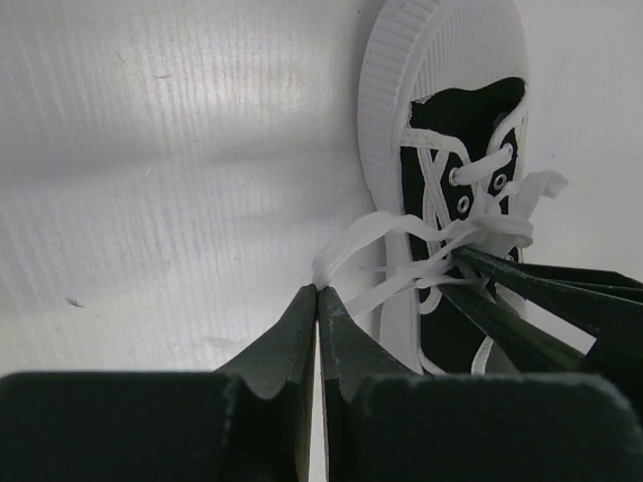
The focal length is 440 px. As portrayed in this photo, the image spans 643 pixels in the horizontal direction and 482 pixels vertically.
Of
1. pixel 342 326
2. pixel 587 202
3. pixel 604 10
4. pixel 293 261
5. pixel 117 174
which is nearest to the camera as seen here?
pixel 342 326

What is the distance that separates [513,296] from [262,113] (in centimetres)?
15.9

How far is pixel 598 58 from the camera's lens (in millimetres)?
299

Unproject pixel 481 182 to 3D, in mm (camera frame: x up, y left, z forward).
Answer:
(28, -77, 210)

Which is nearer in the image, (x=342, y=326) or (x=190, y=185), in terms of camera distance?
(x=342, y=326)

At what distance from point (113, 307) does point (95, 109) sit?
0.087 meters

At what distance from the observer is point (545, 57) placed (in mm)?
272

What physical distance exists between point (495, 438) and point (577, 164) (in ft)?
1.199

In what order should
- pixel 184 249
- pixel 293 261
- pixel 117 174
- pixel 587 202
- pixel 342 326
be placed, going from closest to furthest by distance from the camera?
pixel 342 326 < pixel 117 174 < pixel 184 249 < pixel 293 261 < pixel 587 202

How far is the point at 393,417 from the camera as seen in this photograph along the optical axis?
0.102ft

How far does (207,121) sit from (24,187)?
73 mm

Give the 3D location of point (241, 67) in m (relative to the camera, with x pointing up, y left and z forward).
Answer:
(0.072, 0.033, 0.184)

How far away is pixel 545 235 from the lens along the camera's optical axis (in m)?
0.356

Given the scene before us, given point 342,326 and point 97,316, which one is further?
point 97,316

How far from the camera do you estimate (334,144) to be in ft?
0.727

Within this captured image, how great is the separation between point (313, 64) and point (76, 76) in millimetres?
96

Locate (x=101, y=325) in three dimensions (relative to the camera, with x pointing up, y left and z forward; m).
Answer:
(-0.038, 0.100, 0.198)

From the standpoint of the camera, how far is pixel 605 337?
0.505 ft

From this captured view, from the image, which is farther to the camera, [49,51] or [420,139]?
[420,139]

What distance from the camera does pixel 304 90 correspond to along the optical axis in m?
0.202

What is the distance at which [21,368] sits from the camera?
0.188 metres

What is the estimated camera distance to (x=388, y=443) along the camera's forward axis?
0.098ft

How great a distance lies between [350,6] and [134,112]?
0.105m
